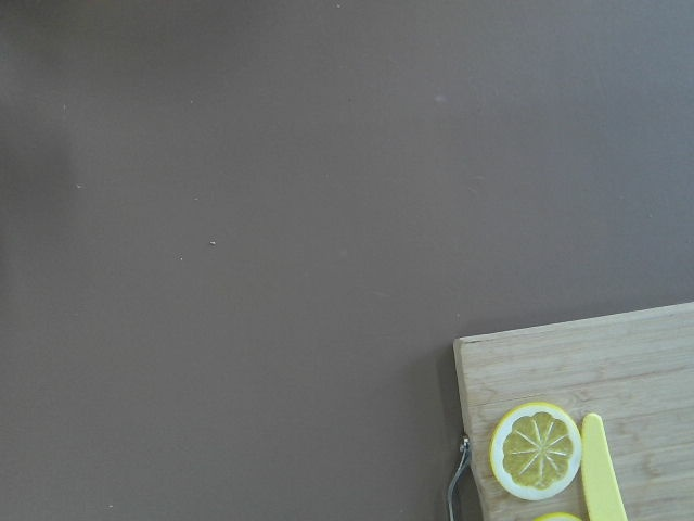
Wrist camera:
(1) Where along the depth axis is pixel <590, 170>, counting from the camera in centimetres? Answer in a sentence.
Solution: Pixel <590, 170> is at a depth of 34.3 cm.
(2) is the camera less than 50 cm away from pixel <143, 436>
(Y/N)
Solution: Y
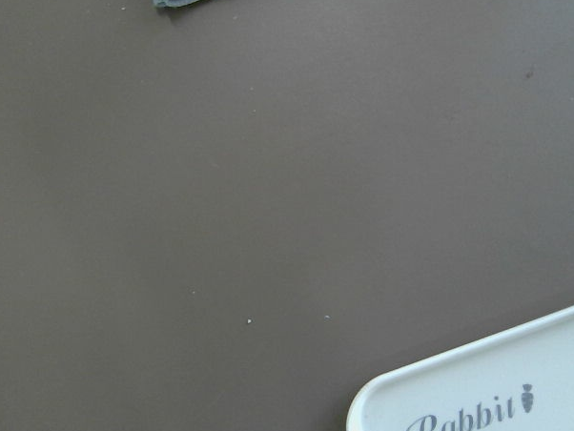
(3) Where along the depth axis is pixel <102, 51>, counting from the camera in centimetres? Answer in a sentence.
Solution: Pixel <102, 51> is at a depth of 32.6 cm.
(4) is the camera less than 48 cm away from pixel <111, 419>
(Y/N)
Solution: Y
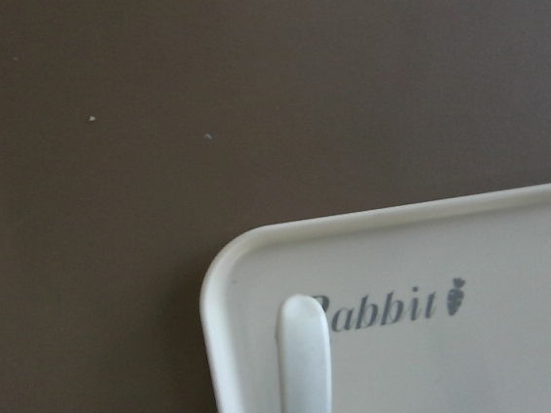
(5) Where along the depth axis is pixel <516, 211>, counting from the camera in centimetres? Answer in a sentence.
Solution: Pixel <516, 211> is at a depth of 20.5 cm.
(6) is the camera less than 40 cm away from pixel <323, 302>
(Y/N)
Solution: Y
